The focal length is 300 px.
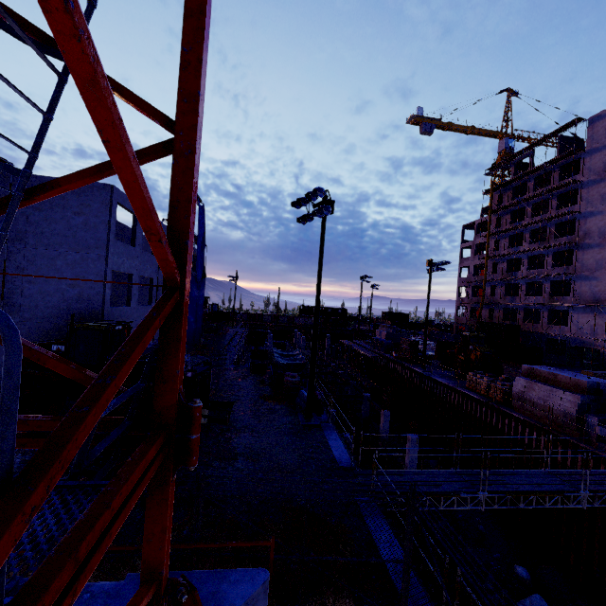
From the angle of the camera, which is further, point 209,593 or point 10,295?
point 10,295

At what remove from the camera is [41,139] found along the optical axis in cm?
227

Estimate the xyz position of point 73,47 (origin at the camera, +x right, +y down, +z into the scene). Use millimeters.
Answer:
(-791, -879, 1044)

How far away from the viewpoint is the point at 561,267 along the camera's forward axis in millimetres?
41031

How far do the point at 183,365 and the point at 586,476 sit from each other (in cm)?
1652

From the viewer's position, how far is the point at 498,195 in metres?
53.5

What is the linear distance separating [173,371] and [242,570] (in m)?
3.47

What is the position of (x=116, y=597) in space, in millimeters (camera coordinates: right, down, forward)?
(-2224, 3514, 3621)

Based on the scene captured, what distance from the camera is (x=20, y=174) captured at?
2242mm

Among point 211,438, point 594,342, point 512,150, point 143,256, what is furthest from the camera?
point 512,150

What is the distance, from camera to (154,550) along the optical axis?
247 centimetres

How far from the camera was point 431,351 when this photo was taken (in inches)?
1811

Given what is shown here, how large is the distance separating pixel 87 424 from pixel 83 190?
66.7ft

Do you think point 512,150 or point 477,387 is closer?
point 477,387

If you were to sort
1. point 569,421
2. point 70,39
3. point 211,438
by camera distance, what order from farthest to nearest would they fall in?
point 569,421 > point 211,438 > point 70,39

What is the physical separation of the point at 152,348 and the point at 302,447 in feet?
38.7

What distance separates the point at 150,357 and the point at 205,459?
10371 mm

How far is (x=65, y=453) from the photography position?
3.66 feet

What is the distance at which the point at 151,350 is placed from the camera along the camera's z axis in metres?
2.25

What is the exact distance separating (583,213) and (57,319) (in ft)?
182

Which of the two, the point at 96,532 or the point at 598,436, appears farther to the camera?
the point at 598,436

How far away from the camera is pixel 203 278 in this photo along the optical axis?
3556cm

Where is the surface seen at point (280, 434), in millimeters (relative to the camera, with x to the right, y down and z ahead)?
(-1005, 5921, 13680)
